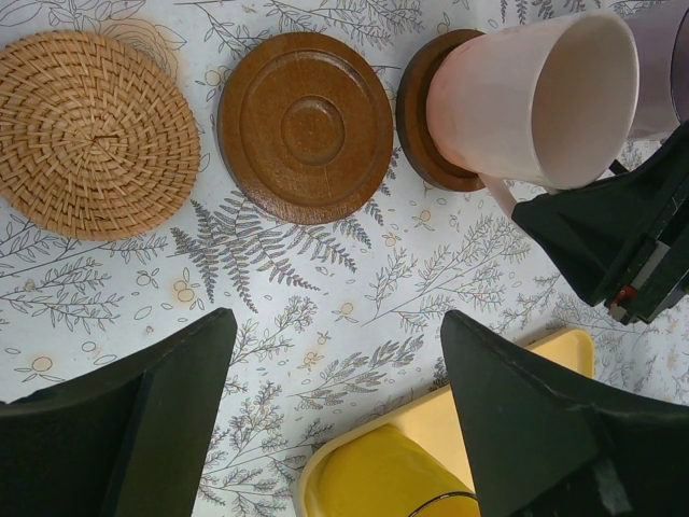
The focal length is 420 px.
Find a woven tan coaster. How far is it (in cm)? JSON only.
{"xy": [97, 129], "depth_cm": 20.2}
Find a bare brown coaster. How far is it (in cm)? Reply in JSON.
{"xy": [308, 127], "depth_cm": 24.9}
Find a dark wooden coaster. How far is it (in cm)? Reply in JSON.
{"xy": [420, 102], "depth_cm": 27.4}
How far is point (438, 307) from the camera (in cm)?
32.6
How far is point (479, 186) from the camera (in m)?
0.307
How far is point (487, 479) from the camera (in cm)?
10.3
